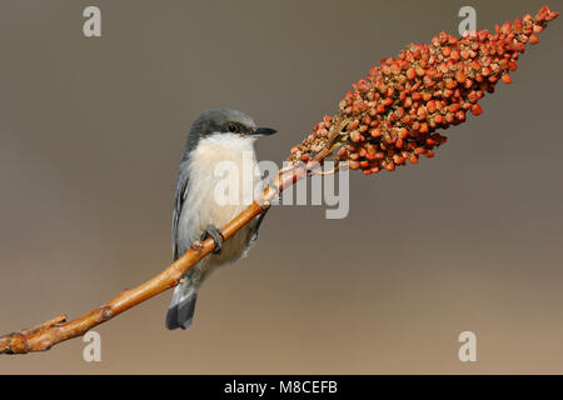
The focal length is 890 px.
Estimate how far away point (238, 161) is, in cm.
36.6
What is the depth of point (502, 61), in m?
0.266
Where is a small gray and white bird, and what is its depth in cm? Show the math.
Location: (204, 201)
Opposite edges: (184, 326), (232, 111)
Size in the image = √((232 − 184)² + (326 − 111)²) = 220 px
Physical size ≈ 9.2 cm
Distance = focal length × physical size ÷ size in the image = 890 × 9.2 ÷ 220 = 37.2 cm
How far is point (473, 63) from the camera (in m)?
0.269
